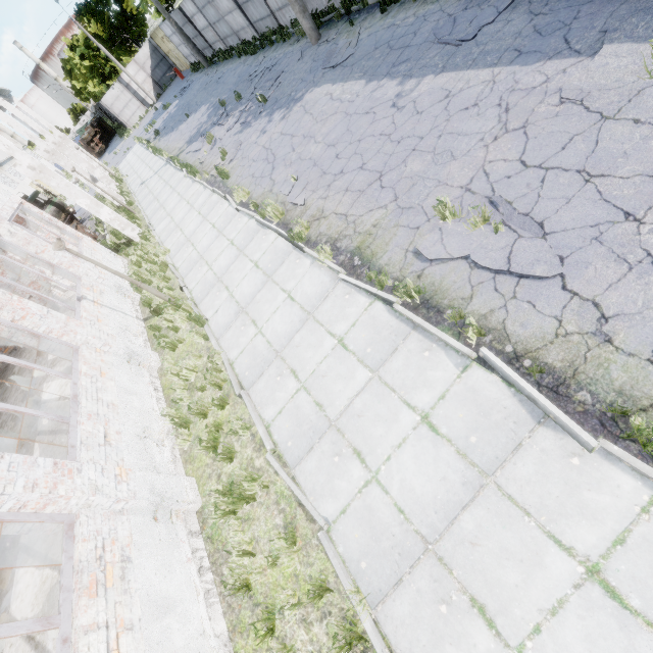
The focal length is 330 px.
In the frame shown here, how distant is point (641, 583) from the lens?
268cm

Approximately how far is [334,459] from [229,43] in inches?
1173

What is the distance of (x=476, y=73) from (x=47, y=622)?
10870 millimetres

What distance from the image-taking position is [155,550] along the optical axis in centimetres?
476

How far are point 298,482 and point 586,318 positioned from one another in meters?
4.34

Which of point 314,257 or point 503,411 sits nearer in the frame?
point 503,411

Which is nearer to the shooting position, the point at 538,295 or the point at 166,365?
the point at 538,295

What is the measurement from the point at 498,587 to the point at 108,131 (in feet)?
216

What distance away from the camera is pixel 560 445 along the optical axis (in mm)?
3363

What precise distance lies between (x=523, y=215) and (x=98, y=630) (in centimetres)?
734

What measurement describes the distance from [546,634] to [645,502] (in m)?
1.44

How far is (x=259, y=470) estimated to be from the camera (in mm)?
5441

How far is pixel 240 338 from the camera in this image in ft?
24.4

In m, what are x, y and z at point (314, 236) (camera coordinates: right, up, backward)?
(-0.27, 2.09, -7.55)

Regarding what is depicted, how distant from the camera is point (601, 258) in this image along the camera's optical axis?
3.92 metres

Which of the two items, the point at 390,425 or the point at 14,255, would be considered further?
the point at 14,255

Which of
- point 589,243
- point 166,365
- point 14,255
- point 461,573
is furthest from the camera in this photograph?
point 14,255

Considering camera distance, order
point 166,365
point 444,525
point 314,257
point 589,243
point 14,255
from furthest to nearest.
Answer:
point 14,255 > point 166,365 > point 314,257 > point 589,243 > point 444,525

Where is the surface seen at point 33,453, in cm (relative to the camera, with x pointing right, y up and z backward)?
(-743, -322, -827)

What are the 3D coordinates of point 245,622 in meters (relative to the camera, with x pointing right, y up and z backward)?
(-1.10, -4.02, -4.43)

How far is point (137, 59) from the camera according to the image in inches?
1414

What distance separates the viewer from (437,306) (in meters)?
4.90

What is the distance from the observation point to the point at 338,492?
4500mm
